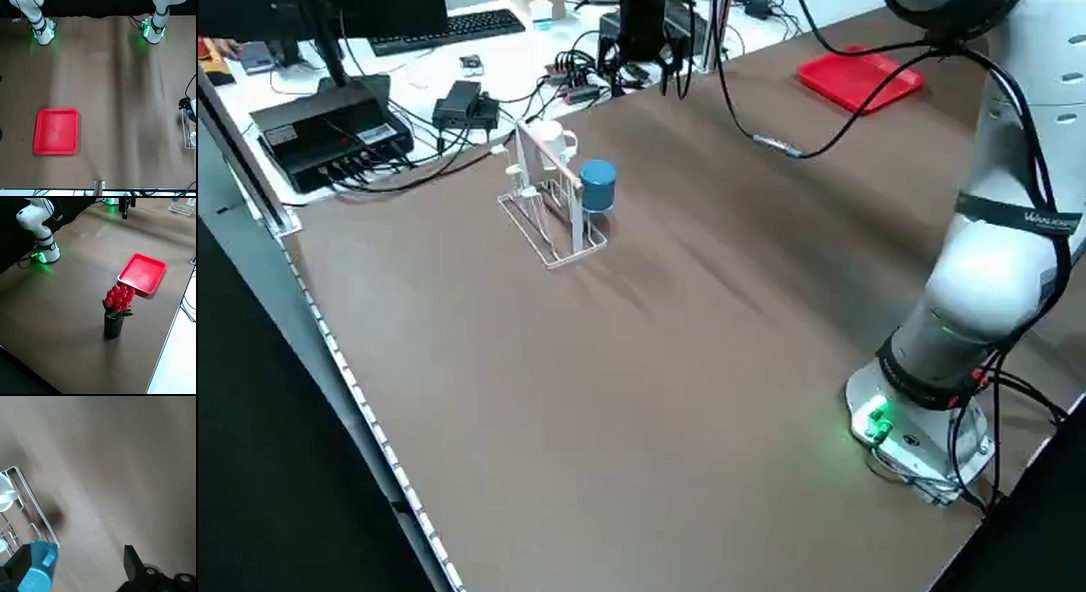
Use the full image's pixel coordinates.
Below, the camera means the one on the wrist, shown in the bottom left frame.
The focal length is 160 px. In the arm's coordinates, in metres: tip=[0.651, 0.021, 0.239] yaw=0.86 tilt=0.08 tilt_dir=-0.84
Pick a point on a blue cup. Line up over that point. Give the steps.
Blue cup: pixel (38, 567)
Spot straight below the gripper: (86, 497)
Offset right in the image ~ -0.069 m
Offset up in the image ~ -0.078 m
Image right, in the arm's axes = (cos(yaw), sin(yaw)) = (cos(0.86), sin(0.86)) = (0.652, 0.758)
Image up, in the arm's axes = (-sin(yaw), cos(yaw)) = (-0.758, 0.652)
Move = offset right * image right + offset up * image up = -0.069 * (0.652, 0.758) + (-0.078) * (-0.758, 0.652) = (0.014, -0.103) m
New position = tip + move = (0.651, 0.021) + (0.014, -0.103) = (0.665, -0.082) m
Length of the move = sqrt(0.014**2 + (-0.103)**2) = 0.104 m
Lined up already (within 0.02 m)? 0.104 >= 0.02, so no
